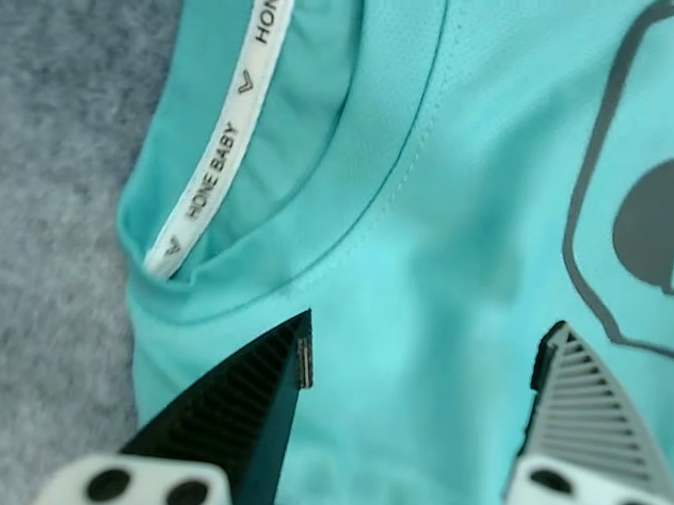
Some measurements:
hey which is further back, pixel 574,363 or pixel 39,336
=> Comparing how far pixel 574,363 and pixel 39,336 are from the camera, the farther is pixel 39,336.
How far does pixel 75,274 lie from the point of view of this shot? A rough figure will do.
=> The distance between the camera and pixel 75,274 comes out to 14 cm.
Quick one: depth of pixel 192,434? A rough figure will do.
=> Pixel 192,434 has a depth from the camera of 9 cm.
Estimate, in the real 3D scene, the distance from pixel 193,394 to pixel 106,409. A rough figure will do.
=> Measured point to point, pixel 193,394 and pixel 106,409 are 8 cm apart.
